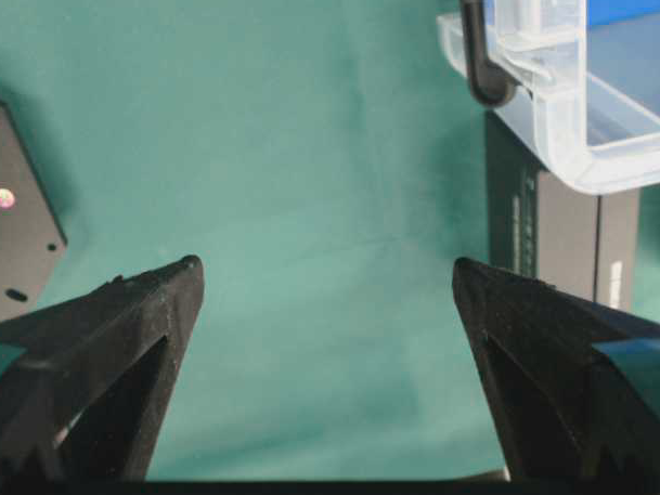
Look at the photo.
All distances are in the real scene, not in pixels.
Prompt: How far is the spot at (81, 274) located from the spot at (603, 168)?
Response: 309 millimeters

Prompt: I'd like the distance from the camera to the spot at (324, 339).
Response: 469 millimeters

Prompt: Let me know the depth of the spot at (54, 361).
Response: 97 millimeters

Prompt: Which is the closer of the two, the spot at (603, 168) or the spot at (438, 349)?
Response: the spot at (603, 168)

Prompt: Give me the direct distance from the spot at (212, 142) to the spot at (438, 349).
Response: 216 millimeters

